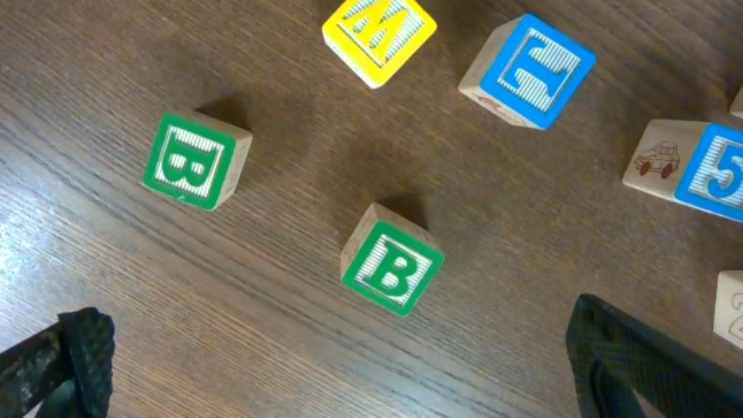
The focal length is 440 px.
Operator: In which direction and by how much should the end effector translate sideways to align with the pale block at (736, 282) (meters)? Return JSON. Use signs: + is right.
Robot: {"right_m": 0.176}
